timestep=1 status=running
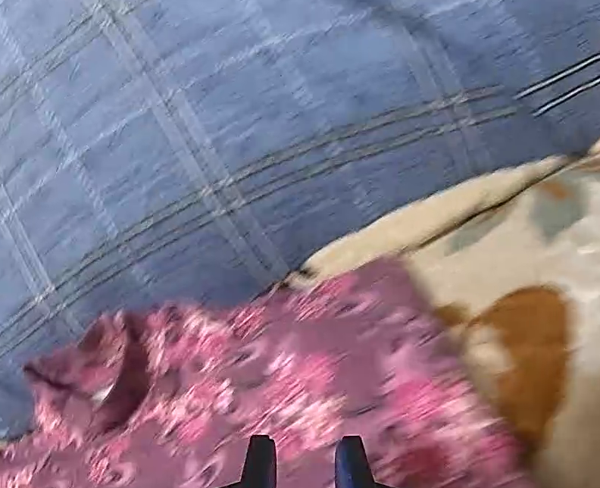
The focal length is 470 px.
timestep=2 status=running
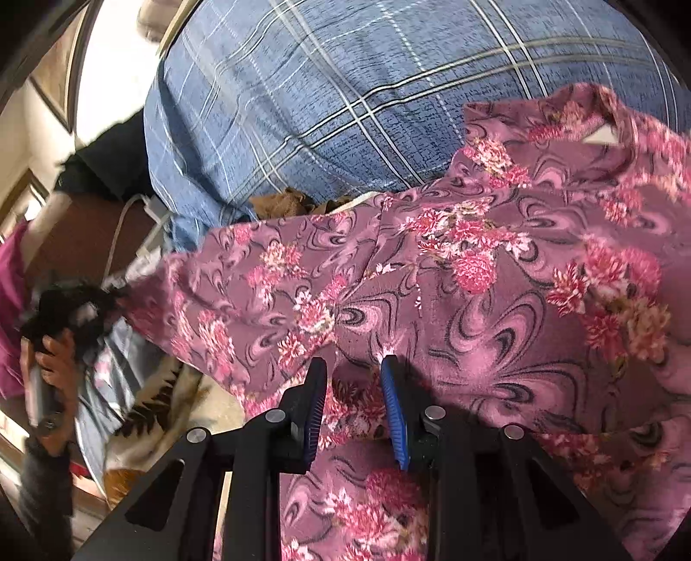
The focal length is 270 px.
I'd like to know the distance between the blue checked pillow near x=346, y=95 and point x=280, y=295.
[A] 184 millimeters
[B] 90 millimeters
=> A
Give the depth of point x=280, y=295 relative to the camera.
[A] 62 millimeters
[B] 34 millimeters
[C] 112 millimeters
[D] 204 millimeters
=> D
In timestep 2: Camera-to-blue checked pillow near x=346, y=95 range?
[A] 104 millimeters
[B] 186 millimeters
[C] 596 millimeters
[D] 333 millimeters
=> B
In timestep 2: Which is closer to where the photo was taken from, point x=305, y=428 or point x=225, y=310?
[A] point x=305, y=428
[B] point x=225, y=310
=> A
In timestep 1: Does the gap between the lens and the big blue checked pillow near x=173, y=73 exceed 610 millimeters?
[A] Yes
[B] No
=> B
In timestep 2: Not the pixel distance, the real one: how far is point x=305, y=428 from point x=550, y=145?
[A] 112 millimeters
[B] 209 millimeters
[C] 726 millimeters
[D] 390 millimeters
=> B
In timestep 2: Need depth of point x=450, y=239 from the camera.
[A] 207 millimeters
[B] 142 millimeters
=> B
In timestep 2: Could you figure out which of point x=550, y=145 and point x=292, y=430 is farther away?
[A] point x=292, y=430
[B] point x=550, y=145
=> B
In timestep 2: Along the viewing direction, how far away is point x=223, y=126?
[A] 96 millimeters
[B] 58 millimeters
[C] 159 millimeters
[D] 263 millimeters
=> D
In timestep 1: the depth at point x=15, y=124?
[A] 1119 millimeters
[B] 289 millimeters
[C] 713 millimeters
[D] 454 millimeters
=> B
